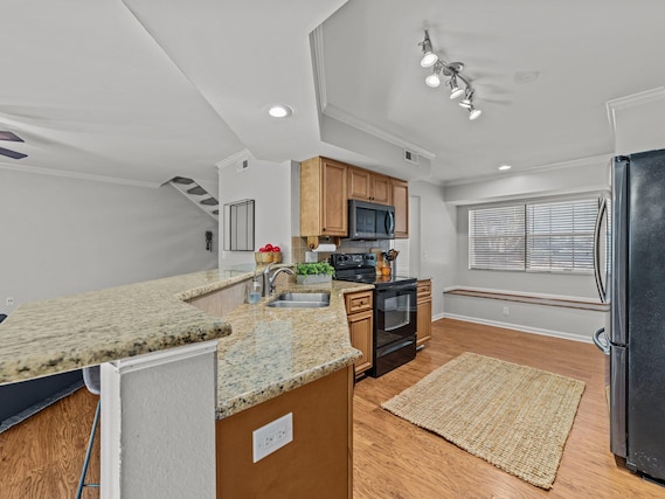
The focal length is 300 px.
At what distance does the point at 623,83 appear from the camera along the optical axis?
234 cm

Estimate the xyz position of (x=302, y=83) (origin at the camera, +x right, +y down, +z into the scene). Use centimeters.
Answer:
(-18, -96, 173)

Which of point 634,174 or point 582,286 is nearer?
point 634,174

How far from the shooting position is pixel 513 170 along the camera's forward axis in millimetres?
4677

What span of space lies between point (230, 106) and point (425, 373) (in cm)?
298

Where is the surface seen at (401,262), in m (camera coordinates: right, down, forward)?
(1.06, 0.20, 4.78)

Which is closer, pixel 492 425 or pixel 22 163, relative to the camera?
pixel 492 425

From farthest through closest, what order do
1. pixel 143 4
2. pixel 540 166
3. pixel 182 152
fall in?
pixel 540 166, pixel 182 152, pixel 143 4

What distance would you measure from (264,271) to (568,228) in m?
4.81

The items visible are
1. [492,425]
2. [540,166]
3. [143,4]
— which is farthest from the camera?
[540,166]

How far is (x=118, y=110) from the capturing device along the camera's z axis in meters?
2.52

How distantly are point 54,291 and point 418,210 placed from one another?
601 centimetres

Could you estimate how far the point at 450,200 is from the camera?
5482 mm

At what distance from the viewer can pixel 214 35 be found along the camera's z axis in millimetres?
1299

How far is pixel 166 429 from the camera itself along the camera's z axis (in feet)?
1.79

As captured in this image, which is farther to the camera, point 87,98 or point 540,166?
point 540,166

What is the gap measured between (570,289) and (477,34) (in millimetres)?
4468

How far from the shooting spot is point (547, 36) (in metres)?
1.82

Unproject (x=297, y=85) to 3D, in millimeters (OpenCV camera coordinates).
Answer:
(-210, -955, 1751)

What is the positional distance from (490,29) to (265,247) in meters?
2.49

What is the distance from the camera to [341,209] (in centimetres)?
329

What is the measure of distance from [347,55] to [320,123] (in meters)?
0.61

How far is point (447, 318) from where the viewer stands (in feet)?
18.1
